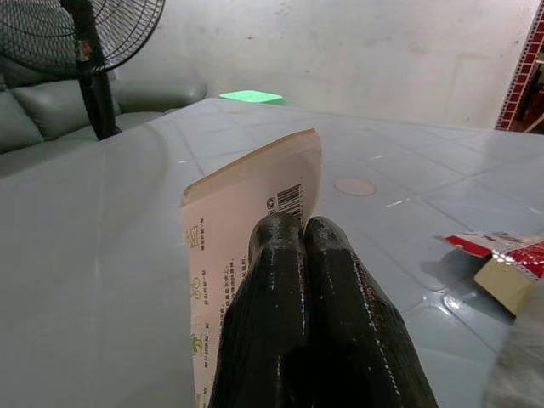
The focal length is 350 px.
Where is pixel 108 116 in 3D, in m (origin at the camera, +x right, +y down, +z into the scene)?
(-0.389, -0.203, 0.808)

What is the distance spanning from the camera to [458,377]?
0.625ft

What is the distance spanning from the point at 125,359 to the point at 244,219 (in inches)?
4.69

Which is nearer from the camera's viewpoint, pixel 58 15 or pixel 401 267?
pixel 401 267

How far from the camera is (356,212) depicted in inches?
14.16

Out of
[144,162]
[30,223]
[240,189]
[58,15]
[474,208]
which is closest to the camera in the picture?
[240,189]

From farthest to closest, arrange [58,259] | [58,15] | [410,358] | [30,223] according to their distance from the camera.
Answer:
[58,15]
[30,223]
[58,259]
[410,358]

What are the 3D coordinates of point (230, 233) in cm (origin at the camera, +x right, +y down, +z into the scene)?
(-1.8, 1.2, 14.3)

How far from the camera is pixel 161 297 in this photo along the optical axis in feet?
0.765

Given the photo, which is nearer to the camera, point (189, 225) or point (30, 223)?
point (189, 225)

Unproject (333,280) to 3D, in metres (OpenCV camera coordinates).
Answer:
(0.012, 0.015, 0.067)

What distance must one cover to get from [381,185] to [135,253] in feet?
0.955

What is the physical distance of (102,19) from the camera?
0.703 metres

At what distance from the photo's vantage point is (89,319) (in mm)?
214

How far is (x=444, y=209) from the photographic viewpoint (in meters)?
0.373

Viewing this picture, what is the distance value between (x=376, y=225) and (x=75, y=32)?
73.9cm

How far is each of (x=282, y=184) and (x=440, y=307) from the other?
18.0 centimetres

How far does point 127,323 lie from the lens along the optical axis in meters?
0.213

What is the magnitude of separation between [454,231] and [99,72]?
2.367 feet

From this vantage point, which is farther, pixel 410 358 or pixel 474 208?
pixel 474 208

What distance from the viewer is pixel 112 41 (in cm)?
71.0

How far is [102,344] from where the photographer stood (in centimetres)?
19.8

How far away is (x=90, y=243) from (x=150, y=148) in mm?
252
